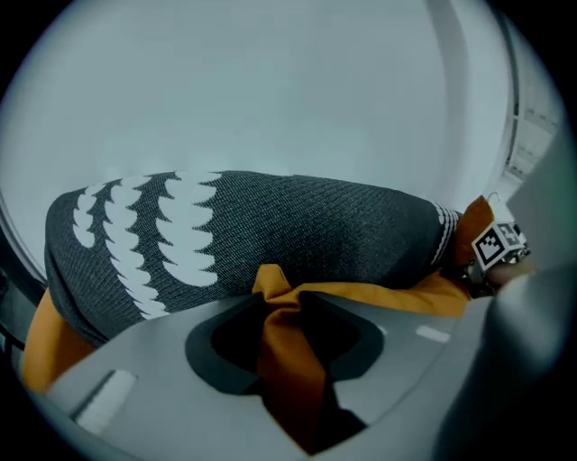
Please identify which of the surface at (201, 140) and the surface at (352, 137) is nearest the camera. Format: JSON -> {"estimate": "surface at (201, 140)"}
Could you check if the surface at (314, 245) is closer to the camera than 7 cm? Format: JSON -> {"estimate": false}
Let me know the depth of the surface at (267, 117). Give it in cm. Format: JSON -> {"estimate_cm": 9.6}
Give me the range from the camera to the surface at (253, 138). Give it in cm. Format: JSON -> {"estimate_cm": 10.2}
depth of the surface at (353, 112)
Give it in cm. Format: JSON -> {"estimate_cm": 10.8}
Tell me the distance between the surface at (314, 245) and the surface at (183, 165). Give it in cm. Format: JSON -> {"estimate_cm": 13.4}
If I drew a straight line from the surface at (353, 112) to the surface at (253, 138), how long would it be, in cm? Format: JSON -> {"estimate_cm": 10.7}
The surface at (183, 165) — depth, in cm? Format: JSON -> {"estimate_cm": 9.5}
